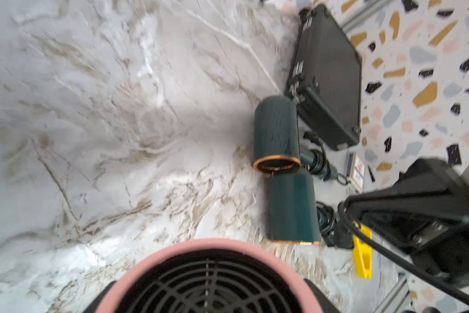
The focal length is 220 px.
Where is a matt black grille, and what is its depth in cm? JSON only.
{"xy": [211, 303], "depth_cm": 7.5}
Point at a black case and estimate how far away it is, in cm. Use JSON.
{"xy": [323, 82], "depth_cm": 46.0}
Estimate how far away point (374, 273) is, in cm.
55.4
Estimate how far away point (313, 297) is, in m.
0.072
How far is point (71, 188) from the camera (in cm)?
23.0
